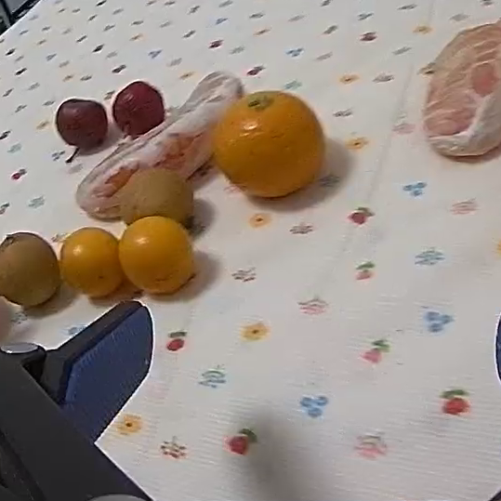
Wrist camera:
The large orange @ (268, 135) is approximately 39 mm in width.
